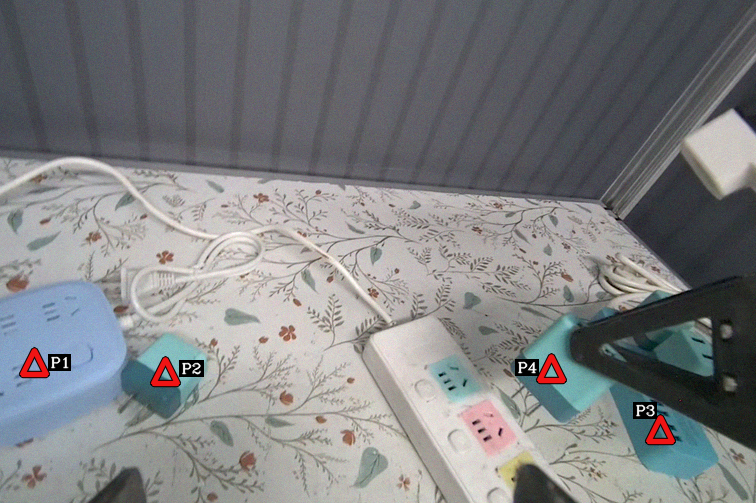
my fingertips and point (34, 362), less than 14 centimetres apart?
No
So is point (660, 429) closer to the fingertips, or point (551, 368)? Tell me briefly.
Nearer: point (551, 368)
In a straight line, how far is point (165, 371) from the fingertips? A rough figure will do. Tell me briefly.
Close to 22 centimetres.
